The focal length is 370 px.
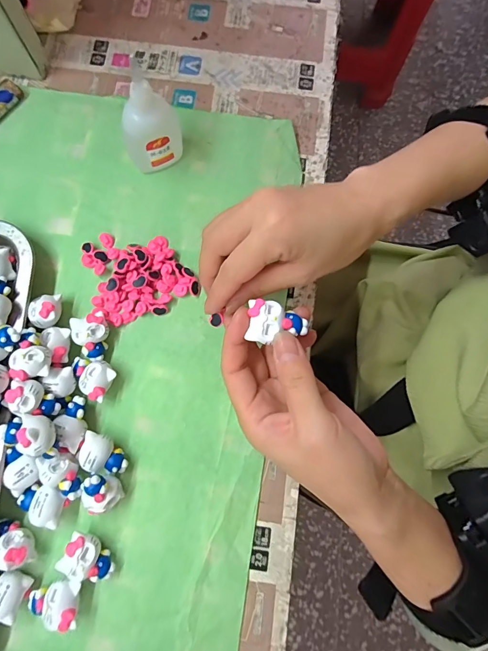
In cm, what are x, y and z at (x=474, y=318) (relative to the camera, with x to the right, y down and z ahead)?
(17.1, -0.7, 28.9)

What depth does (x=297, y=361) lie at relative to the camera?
0.671 feet

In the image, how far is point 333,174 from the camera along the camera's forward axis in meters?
1.147

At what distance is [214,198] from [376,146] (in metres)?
1.102

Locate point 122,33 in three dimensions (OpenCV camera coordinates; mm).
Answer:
(-113, -272, 310)

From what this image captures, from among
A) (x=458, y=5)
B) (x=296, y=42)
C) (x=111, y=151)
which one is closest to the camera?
(x=111, y=151)

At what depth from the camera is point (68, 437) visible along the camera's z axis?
247mm

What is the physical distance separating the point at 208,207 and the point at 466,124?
19.0 centimetres

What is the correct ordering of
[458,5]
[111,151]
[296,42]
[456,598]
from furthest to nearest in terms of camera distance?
[458,5] → [296,42] → [111,151] → [456,598]

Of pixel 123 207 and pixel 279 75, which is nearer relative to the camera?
pixel 123 207

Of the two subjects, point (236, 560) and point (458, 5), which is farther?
point (458, 5)

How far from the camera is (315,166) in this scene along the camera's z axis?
306mm

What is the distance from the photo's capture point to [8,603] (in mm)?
235

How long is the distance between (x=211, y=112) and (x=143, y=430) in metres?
0.269

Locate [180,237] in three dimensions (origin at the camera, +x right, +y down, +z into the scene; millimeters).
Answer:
(-53, -73, 289)

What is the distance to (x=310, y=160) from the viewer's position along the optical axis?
30.7cm

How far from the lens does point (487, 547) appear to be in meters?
0.244

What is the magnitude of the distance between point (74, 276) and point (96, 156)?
107mm

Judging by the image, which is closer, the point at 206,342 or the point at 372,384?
the point at 206,342

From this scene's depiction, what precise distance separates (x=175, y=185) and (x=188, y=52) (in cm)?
13.5

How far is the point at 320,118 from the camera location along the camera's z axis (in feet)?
1.028

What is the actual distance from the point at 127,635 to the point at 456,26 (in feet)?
6.090

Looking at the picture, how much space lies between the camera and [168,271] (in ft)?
0.911
